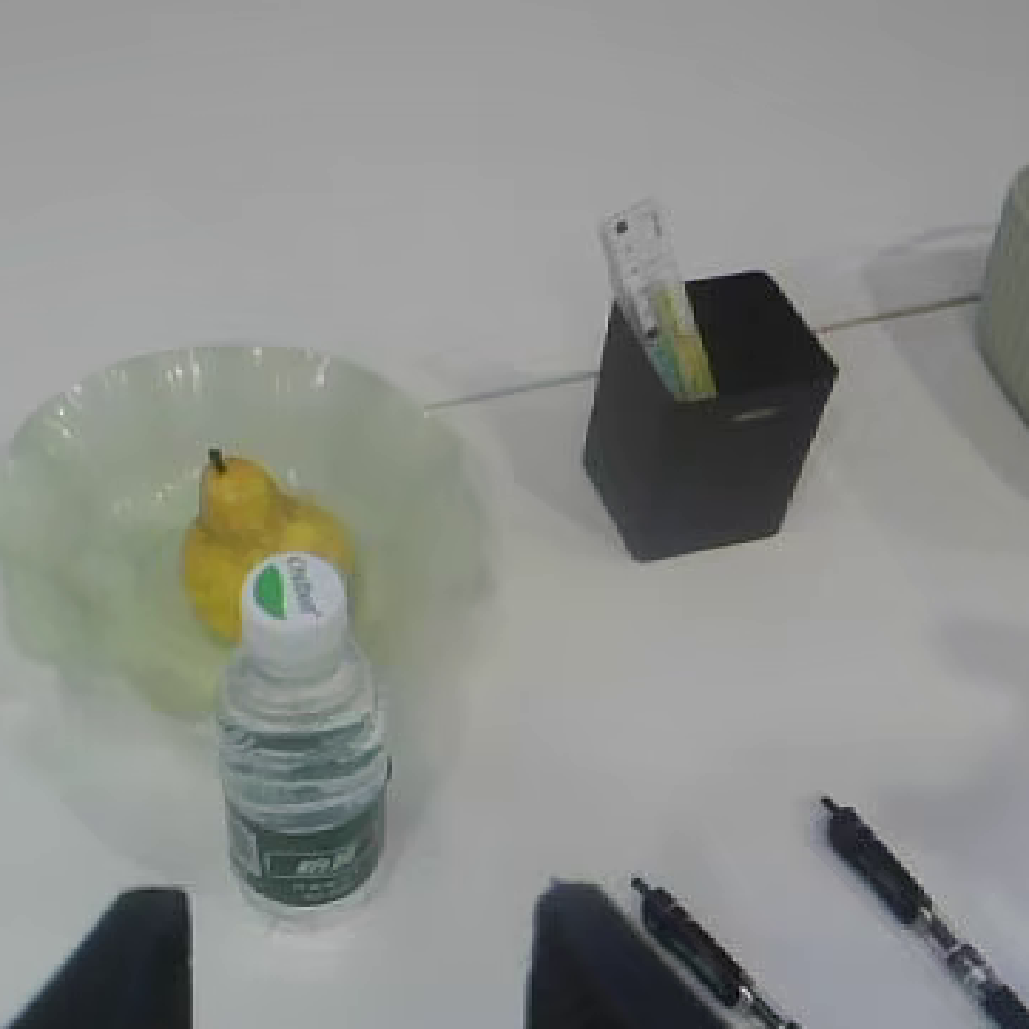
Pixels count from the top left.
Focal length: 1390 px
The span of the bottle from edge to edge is five centimetres.
